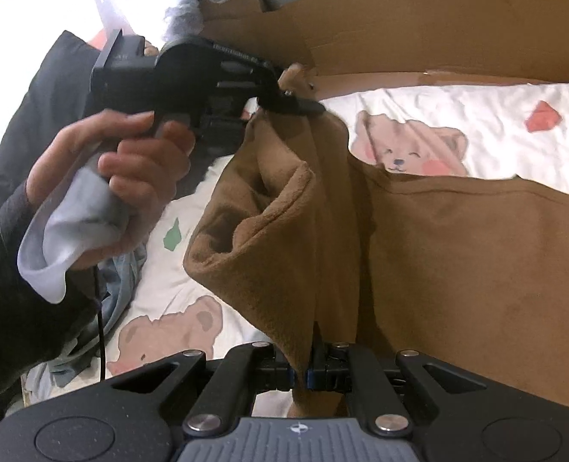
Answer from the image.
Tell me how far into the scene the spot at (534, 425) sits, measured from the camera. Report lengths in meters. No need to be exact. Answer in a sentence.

The spot at (534, 425) lies at roughly 0.04 m from the camera.

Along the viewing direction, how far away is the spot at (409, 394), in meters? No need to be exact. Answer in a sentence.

From the viewpoint of this photo, the spot at (409, 394) is 0.07 m away.

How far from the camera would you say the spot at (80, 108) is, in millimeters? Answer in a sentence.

In this image, the depth of the spot at (80, 108) is roughly 628 mm.

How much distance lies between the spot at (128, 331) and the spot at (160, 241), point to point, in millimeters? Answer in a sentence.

The spot at (160, 241) lies at a distance from the spot at (128, 331) of about 181 mm.

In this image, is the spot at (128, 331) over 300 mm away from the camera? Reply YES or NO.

YES

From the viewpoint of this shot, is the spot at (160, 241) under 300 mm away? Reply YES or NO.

NO

